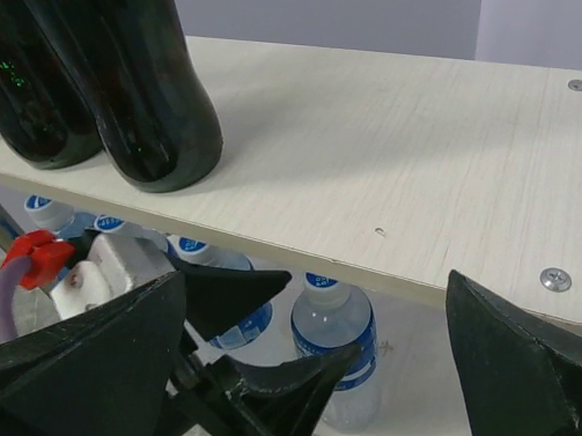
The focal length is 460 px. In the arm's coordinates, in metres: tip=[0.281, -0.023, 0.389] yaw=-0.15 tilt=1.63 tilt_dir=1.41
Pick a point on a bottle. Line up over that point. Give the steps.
Bottle: pixel (103, 7)
Going straight down, the gripper lands at: (328, 343)
Offset right in the image ≈ -0.084 m
Offset up in the image ≈ 0.107 m
Image right, in the arm's axes = (cos(yaw), sin(yaw)) = (cos(-0.15), sin(-0.15)) = (0.989, -0.149)
Image up, in the arm's axes = (-sin(yaw), cos(yaw)) = (0.149, 0.989)
Move = offset right × image right + offset up × image up = -0.084 × (0.989, -0.149) + 0.107 × (0.149, 0.989) = (-0.067, 0.118) m
New position = tip + move = (0.281, -0.023) + (-0.067, 0.118) = (0.214, 0.095) m
Distance to move = √((-0.067)² + 0.118²) = 0.136 m
Lined up already (within 0.02 m)? 0.136 ≥ 0.02, so no
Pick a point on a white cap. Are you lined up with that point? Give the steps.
White cap: pixel (51, 215)
Going straight down, the gripper lands at: (328, 343)
Offset right in the image ≈ -0.254 m
Offset up in the image ≈ 0.183 m
Image right, in the arm's axes = (cos(yaw), sin(yaw)) = (cos(-0.15), sin(-0.15)) = (0.989, -0.149)
Image up, in the arm's axes = (-sin(yaw), cos(yaw)) = (0.149, 0.989)
Move = offset right × image right + offset up × image up = -0.254 × (0.989, -0.149) + 0.183 × (0.149, 0.989) = (-0.224, 0.219) m
New position = tip + move = (0.281, -0.023) + (-0.224, 0.219) = (0.057, 0.196) m
Distance to move = √((-0.224)² + 0.219²) = 0.313 m
Lined up (within 0.02 m)? 0.313 ≥ 0.02, so no
